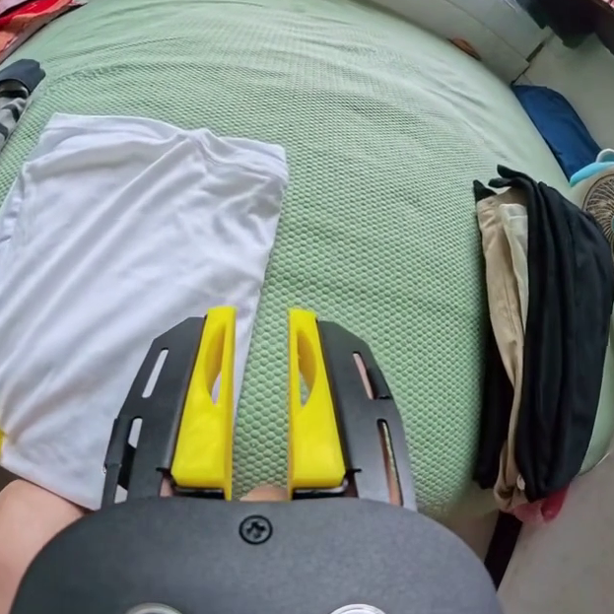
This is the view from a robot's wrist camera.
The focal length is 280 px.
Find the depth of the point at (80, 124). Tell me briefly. From the lens, the point at (80, 124) is about 21.1 cm away.
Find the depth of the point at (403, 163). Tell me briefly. From the lens, the point at (403, 163) is about 34.0 cm away.
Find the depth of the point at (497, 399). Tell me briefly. From the lens, the point at (497, 399) is about 23.9 cm away.
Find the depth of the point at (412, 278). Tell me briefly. From the lens, the point at (412, 278) is about 28.6 cm away.
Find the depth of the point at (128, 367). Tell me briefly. From the lens, the point at (128, 367) is about 18.3 cm away.
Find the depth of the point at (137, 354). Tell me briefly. From the lens, the point at (137, 354) is about 18.8 cm away.
